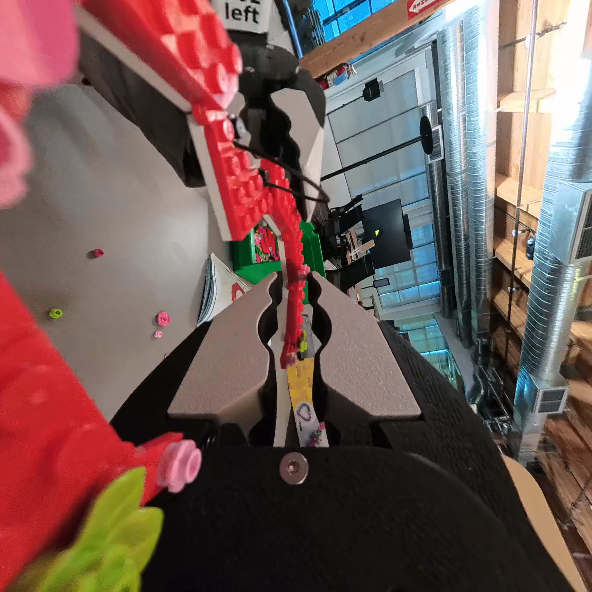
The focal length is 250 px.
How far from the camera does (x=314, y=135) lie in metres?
0.139

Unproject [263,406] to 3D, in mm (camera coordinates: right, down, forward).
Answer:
(-10, 32, 72)

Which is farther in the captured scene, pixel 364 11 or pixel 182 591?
pixel 364 11

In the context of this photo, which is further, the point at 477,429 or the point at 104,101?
the point at 104,101

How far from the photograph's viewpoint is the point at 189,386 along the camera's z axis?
0.234 ft

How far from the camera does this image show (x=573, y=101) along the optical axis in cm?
180.0

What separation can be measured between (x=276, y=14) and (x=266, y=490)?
4006mm

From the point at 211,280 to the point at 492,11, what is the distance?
4842 millimetres

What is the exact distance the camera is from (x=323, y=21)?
4.227 meters

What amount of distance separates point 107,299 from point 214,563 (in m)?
0.258

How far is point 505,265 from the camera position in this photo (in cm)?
447.1

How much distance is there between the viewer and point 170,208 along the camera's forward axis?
0.337 meters

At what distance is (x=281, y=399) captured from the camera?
49.5cm

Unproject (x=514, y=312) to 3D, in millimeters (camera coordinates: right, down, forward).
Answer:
(4243, 321, 4831)

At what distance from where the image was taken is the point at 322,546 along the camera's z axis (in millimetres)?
41

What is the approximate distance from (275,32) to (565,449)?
24.063 ft

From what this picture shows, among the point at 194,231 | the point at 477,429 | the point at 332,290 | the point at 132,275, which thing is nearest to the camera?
the point at 477,429
